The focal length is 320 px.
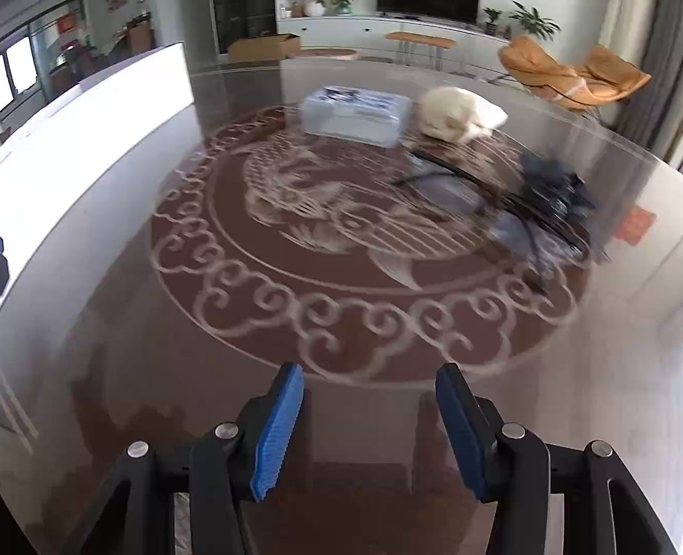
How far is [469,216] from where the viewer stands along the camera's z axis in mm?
195

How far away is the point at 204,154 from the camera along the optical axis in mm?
261

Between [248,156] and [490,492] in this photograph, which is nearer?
[490,492]

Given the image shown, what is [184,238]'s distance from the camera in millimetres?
191

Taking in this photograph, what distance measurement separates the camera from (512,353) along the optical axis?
13.5 centimetres

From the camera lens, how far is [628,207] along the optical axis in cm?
21.4

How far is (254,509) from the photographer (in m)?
0.097

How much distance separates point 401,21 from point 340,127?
8.520 feet

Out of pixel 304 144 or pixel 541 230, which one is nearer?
pixel 541 230

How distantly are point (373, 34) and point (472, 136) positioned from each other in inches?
104.76

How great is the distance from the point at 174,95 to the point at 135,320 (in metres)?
0.341

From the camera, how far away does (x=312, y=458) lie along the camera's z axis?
0.111 metres

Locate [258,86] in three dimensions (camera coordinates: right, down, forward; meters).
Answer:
(-0.126, -0.277, 0.384)

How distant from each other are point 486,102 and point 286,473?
1.003 ft

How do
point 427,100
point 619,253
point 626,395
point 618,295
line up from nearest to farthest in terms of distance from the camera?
point 626,395 → point 618,295 → point 619,253 → point 427,100

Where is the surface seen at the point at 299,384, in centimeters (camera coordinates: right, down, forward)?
(-1.6, 4.0, 11.4)

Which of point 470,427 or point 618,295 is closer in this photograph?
point 470,427

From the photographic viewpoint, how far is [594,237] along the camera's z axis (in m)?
0.185

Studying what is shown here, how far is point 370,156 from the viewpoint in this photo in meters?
0.241

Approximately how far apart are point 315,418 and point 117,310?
0.455 feet

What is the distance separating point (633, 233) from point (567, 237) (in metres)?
0.102

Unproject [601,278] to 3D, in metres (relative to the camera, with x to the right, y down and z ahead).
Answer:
(0.176, -0.001, 0.161)

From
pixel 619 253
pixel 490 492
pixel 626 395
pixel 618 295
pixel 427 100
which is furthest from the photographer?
pixel 427 100
